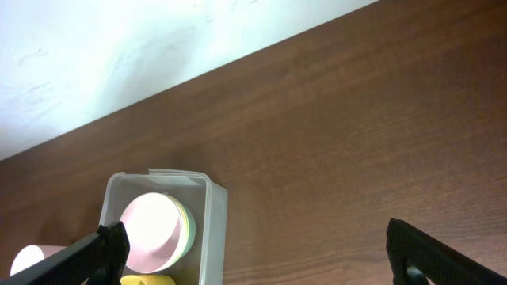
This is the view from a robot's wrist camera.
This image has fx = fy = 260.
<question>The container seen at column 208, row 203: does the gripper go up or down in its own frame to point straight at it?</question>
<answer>down</answer>
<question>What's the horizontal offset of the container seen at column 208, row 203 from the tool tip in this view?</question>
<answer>left 6.3 centimetres</answer>
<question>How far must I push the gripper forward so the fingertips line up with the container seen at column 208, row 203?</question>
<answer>23.1 centimetres</answer>
